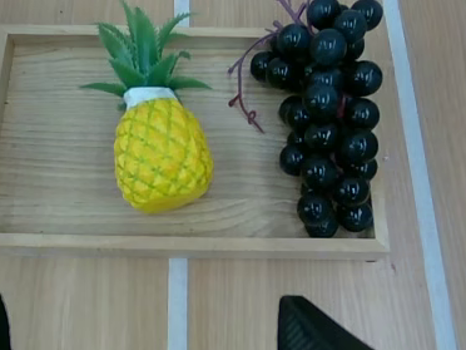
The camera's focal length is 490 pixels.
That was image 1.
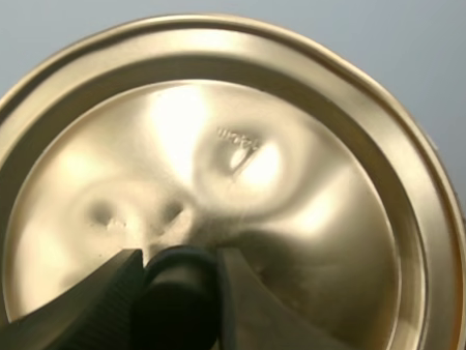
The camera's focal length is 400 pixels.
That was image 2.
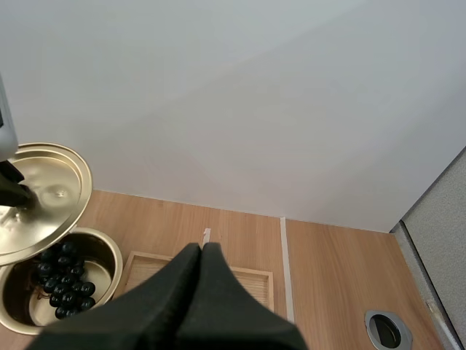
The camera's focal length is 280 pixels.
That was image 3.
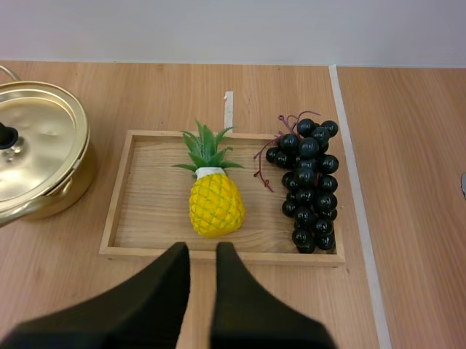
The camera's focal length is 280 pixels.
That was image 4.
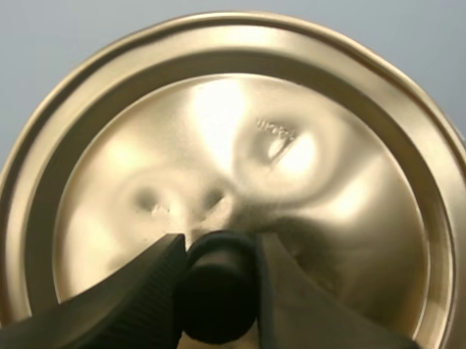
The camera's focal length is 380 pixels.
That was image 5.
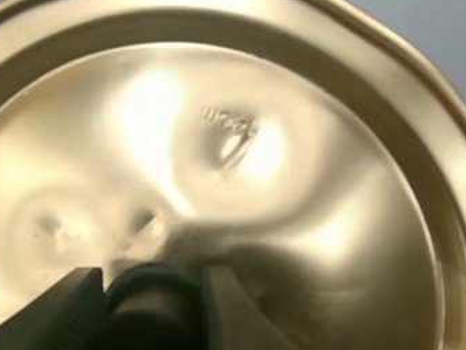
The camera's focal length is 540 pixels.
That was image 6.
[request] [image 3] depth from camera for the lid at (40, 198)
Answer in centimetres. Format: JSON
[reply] {"result_cm": 33.9}
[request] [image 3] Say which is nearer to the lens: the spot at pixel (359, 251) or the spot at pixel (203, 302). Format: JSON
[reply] {"result": "spot at pixel (203, 302)"}
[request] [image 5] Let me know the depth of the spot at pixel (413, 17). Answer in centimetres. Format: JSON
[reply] {"result_cm": 33.2}
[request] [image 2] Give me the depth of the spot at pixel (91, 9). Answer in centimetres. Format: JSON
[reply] {"result_cm": 29.1}
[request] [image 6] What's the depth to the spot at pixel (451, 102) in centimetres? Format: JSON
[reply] {"result_cm": 12.1}
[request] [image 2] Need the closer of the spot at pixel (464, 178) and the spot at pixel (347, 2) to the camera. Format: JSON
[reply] {"result": "spot at pixel (347, 2)"}
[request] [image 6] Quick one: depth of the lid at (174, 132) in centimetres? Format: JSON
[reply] {"result_cm": 13.2}
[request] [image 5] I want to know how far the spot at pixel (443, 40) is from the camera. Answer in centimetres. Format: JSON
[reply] {"result_cm": 34.6}
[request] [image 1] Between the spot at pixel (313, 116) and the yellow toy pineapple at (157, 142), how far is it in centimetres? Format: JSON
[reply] {"result_cm": 9.3}
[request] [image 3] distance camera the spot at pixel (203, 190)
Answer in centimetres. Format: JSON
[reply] {"result_cm": 60.1}
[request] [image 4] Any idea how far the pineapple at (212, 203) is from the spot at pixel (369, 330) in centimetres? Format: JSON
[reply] {"result_cm": 20.7}
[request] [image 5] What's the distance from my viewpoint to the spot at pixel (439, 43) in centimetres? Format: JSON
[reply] {"result_cm": 34.7}
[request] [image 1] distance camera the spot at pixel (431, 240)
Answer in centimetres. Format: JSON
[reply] {"result_cm": 32.6}
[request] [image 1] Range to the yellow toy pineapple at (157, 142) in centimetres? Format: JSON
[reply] {"result_cm": 26.5}
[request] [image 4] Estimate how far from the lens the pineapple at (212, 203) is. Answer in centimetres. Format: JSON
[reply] {"result_cm": 27.8}
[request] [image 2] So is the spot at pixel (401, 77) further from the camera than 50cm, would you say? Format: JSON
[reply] {"result": false}
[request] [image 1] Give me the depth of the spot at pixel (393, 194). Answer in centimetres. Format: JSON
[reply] {"result_cm": 33.5}
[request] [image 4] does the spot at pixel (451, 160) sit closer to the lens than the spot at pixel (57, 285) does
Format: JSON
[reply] {"result": false}
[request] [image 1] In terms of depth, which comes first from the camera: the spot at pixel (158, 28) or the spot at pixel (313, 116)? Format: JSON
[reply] {"result": "spot at pixel (313, 116)"}
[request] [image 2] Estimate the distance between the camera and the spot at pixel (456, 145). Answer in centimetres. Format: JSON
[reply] {"result_cm": 42.7}
